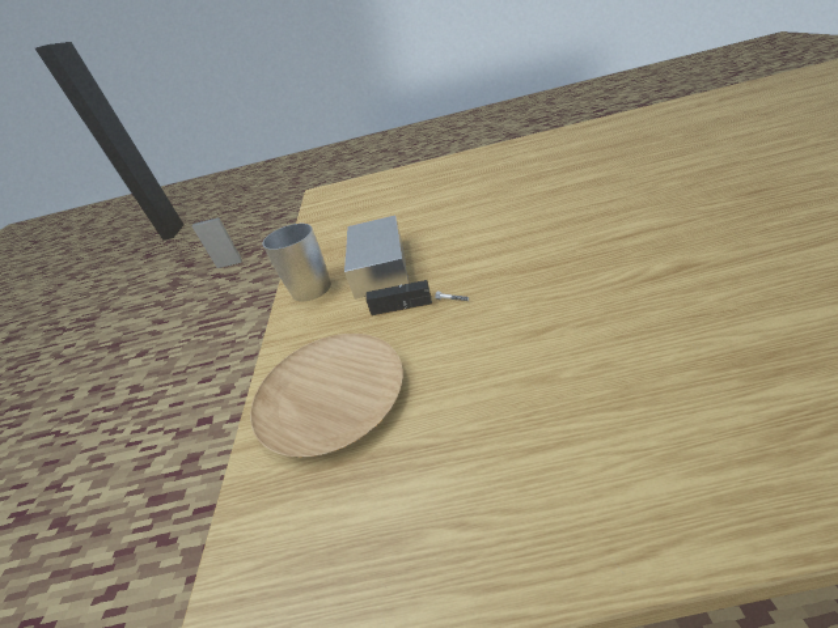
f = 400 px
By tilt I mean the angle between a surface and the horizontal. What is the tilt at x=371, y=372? 1 degree.
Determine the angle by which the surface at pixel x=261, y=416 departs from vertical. 62 degrees.
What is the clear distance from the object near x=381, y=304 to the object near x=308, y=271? 87 mm.
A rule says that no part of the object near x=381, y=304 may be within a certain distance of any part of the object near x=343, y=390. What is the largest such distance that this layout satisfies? 47 mm.
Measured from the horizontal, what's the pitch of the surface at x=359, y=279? 90 degrees.
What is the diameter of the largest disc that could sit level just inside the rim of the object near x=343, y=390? 155 mm.
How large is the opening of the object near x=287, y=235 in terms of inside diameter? 64 mm.
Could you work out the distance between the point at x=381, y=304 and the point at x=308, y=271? 117 mm.
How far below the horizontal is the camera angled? 38 degrees.
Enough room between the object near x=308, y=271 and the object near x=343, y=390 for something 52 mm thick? Yes.
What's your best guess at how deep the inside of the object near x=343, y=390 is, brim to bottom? 12 mm.
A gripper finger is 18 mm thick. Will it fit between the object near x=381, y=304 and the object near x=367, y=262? Yes.
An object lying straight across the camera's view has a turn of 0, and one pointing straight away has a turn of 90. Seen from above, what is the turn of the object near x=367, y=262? 84 degrees.
